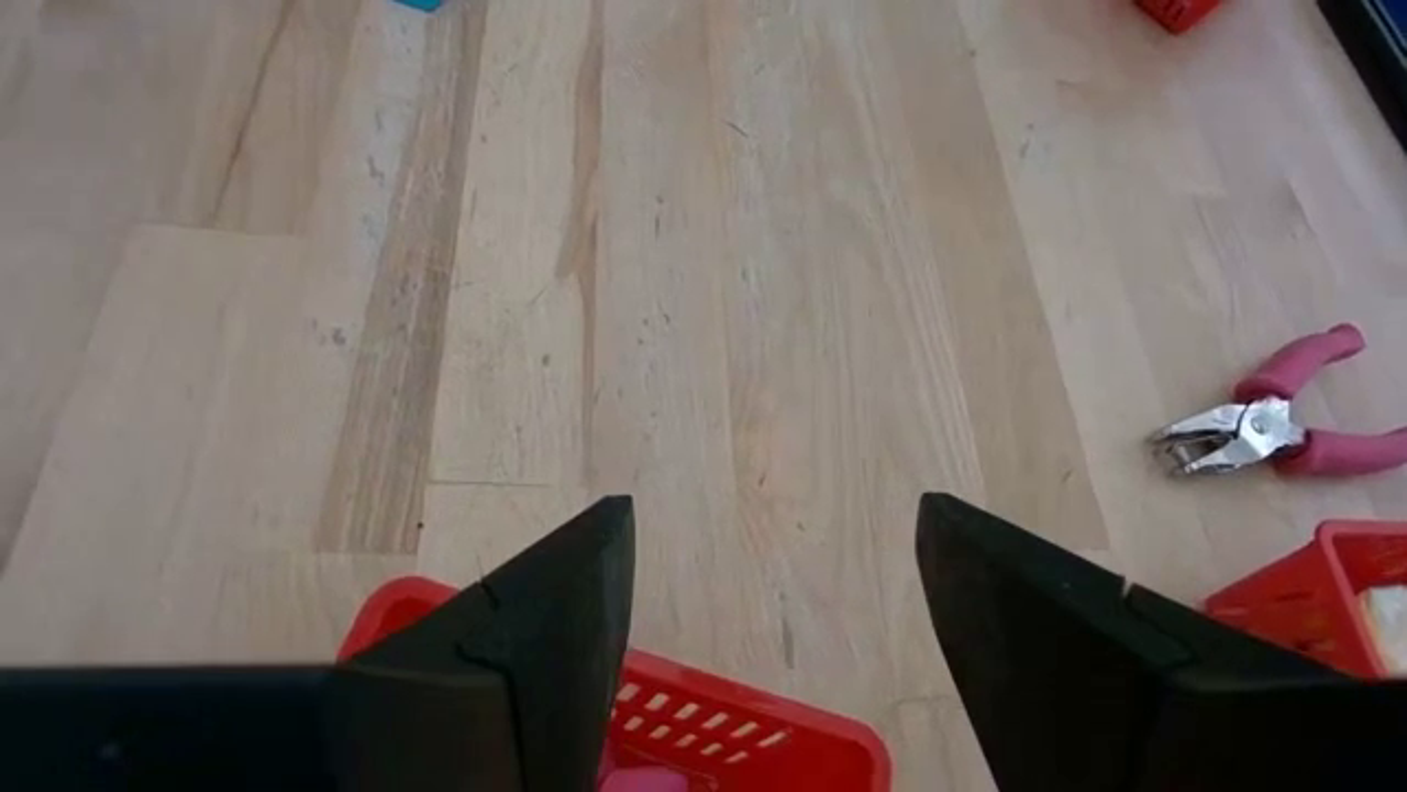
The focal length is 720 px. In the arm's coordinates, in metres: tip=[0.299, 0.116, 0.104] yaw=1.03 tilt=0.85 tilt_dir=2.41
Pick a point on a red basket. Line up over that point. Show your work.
Red basket: pixel (700, 724)
Going straight down, the gripper lands at: (664, 634)
Error right in the picture ≈ 0.004 m
Error up in the picture ≈ -0.026 m
Picture right, in the arm's axes = (cos(yaw), sin(yaw)) = (cos(1.03), sin(1.03)) = (0.515, 0.857)
Picture up, in the arm's axes = (-sin(yaw), cos(yaw)) = (-0.857, 0.515)
Move = error right × picture right + error up × picture up = 0.004 × (0.515, 0.857) + (-0.026) × (-0.857, 0.515) = (0.024, -0.010) m
New position = tip + move = (0.299, 0.116) + (0.024, -0.010) = (0.323, 0.106) m
Distance to move = √(0.024² + (-0.010)²) = 0.026 m
Lined up to begin with (within 0.02 m)? 0.026 ≥ 0.02, so no
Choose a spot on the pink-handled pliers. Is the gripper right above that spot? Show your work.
Pink-handled pliers: pixel (1238, 436)
Going straight down, the gripper lands at: (664, 634)
Error right in the picture ≈ 0.222 m
Error up in the picture ≈ 0.079 m
Picture right, in the arm's axes = (cos(yaw), sin(yaw)) = (cos(1.03), sin(1.03)) = (0.515, 0.857)
Picture up, in the arm's axes = (-sin(yaw), cos(yaw)) = (-0.857, 0.515)
Move = error right × picture right + error up × picture up = 0.222 × (0.515, 0.857) + 0.079 × (-0.857, 0.515) = (0.047, 0.231) m
New position = tip + move = (0.299, 0.116) + (0.047, 0.231) = (0.346, 0.347) m
Distance to move = √(0.047² + 0.231²) = 0.236 m
Lined up (within 0.02 m)? 0.236 ≥ 0.02, so no
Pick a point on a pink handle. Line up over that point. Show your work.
Pink handle: pixel (1282, 375)
Going straight down, the gripper lands at: (664, 634)
Error right in the picture ≈ 0.254 m
Error up in the picture ≈ 0.108 m
Picture right, in the arm's axes = (cos(yaw), sin(yaw)) = (cos(1.03), sin(1.03)) = (0.515, 0.857)
Picture up, in the arm's axes = (-sin(yaw), cos(yaw)) = (-0.857, 0.515)
Move = error right × picture right + error up × picture up = 0.254 × (0.515, 0.857) + 0.108 × (-0.857, 0.515) = (0.038, 0.273) m
New position = tip + move = (0.299, 0.116) + (0.038, 0.273) = (0.337, 0.389) m
Distance to move = √(0.038² + 0.273²) = 0.276 m
Lined up to begin with (within 0.02 m)? 0.276 ≥ 0.02, so no
